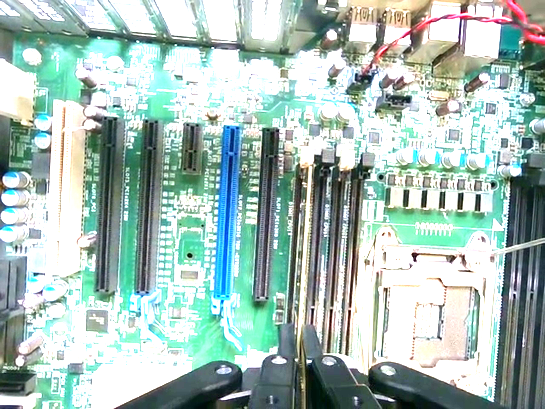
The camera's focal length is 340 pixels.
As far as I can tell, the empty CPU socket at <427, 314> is 190 mm from the camera.
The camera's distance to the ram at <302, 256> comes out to 182 mm.
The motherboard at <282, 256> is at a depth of 185 mm.
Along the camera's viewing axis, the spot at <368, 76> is 168 mm out.
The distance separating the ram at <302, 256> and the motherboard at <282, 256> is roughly 11 mm.
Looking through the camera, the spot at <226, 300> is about 172 mm away.
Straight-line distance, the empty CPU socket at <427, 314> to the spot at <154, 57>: 208 mm.
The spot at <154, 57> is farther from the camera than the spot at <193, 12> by 29 mm.
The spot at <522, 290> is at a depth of 191 mm.
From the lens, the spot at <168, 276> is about 182 mm away.
